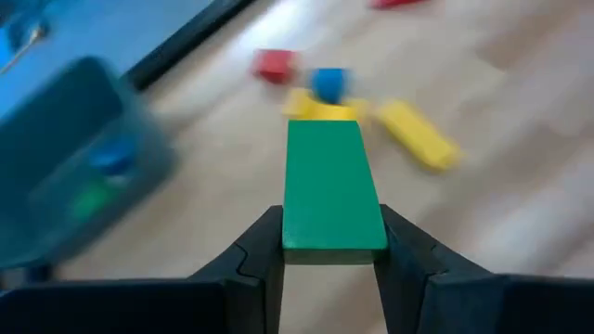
Input: Which one is closer up, the flat green block at (331, 186) or pixel (418, 266)?
Output: pixel (418, 266)
Input: How far into the scene is pixel (287, 206), counting from the camera?
Output: 92 mm
Input: between pixel (294, 278) and pixel (174, 206) which is further from camera
Output: pixel (174, 206)
Input: Can you estimate how far pixel (174, 206) is from the flat green block at (331, 186)?
Output: 252 mm
Input: How much farther off is pixel (185, 242) than pixel (320, 176)?
Output: 188 mm
Input: Work out how far pixel (189, 97) is from the camera's viewpoint.
Output: 351 mm
Input: What is the Euclidean distance between pixel (287, 206) and pixel (418, 266)?
Output: 41 mm
